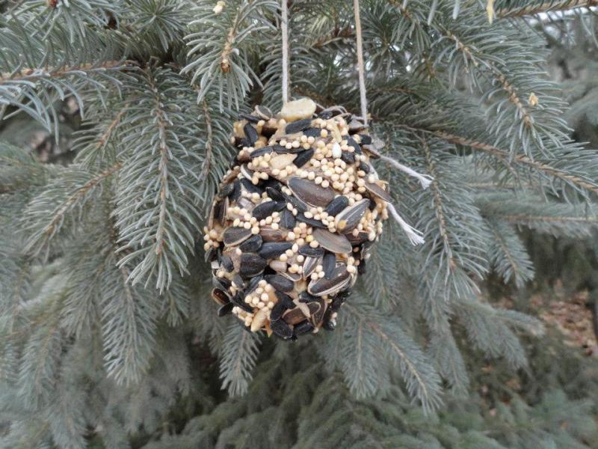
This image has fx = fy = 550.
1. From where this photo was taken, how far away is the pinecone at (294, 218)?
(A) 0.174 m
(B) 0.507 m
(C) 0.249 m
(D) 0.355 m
(A)
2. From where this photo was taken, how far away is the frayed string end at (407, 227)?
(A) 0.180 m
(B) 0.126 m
(A)
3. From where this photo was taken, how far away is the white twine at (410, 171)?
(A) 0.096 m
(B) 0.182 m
(B)
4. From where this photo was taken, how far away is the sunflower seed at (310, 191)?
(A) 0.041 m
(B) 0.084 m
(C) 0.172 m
(C)
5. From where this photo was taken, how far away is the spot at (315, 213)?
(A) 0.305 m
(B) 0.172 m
(B)
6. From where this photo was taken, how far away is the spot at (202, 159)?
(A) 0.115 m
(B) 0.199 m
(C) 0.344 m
(B)
